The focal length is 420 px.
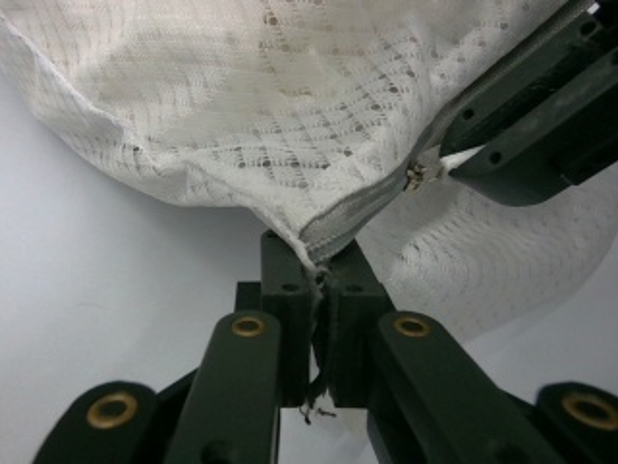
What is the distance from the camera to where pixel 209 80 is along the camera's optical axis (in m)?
0.134

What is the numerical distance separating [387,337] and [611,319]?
143 mm

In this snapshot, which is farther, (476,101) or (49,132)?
(49,132)

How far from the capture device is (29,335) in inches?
5.73

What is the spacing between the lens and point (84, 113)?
0.148 meters

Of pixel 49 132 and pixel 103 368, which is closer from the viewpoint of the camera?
pixel 103 368

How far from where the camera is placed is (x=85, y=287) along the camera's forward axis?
6.19 inches

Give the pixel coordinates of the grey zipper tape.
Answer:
[364,215]

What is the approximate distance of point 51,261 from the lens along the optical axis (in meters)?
0.162

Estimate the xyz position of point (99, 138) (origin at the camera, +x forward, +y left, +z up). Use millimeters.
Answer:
(155, 81, 36)

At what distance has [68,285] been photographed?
0.157m

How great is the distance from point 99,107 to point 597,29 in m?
0.144

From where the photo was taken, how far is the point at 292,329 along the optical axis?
0.078 meters

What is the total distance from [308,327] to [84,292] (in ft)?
0.384

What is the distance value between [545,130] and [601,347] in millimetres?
117

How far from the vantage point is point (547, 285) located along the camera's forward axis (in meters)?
0.167

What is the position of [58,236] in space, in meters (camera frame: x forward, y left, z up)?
(0.169, 0.106, -0.002)

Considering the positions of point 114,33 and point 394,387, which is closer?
point 394,387
